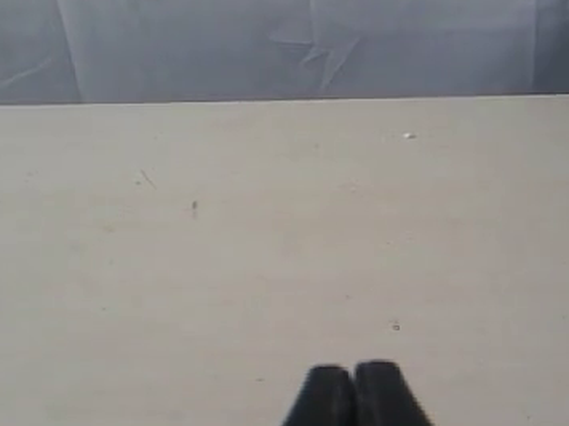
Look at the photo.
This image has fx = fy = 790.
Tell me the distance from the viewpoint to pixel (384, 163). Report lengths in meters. 0.589 m.
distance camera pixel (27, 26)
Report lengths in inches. 32.5 in.
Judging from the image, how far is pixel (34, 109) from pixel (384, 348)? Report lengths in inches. 16.9 in.
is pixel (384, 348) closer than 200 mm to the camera No.
